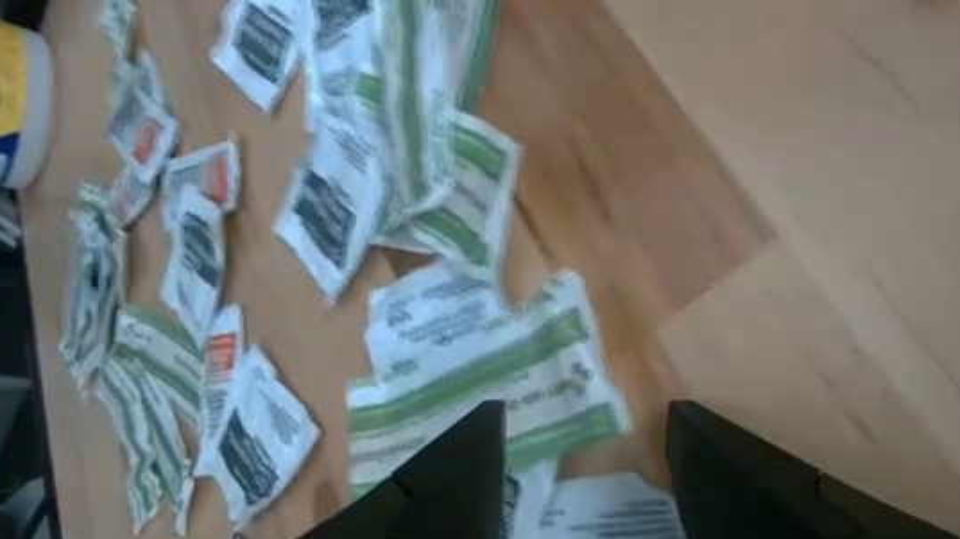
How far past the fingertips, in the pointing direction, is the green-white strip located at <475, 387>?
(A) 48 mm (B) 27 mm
B
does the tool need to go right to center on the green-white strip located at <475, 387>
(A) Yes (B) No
B
